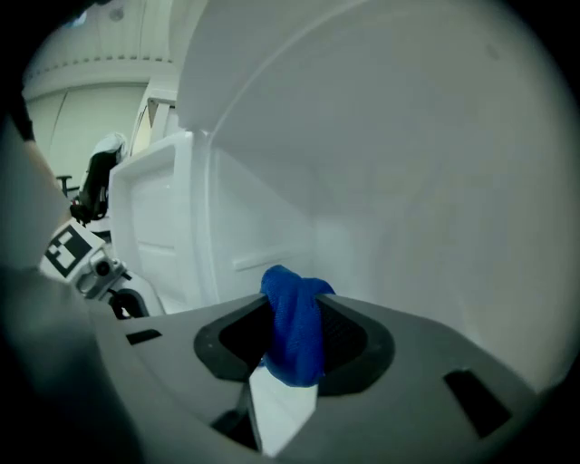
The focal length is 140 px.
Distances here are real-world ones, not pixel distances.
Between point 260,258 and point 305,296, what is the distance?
10.2cm

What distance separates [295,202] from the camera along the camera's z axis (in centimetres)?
20.8

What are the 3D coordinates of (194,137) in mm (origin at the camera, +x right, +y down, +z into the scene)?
(-119, -113, 129)

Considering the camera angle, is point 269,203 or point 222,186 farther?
point 269,203

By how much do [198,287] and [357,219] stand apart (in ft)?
0.79

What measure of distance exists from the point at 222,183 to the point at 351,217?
6.88 inches

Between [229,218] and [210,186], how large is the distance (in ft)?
0.14

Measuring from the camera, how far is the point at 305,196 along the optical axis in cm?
21.5

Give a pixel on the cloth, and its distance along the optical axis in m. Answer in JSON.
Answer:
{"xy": [295, 330], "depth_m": 0.082}

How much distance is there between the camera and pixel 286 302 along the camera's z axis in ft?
0.30

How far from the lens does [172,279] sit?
19.1 cm

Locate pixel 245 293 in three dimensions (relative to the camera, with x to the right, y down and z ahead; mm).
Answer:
(-63, 88, 173)

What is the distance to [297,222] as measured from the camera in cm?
21.7

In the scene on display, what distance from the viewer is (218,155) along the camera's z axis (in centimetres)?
13.2

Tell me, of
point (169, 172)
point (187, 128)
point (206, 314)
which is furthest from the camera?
point (169, 172)

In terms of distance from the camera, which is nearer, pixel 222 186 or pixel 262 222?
pixel 222 186

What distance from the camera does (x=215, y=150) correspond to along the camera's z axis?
12.9 cm

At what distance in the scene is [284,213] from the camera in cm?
19.9
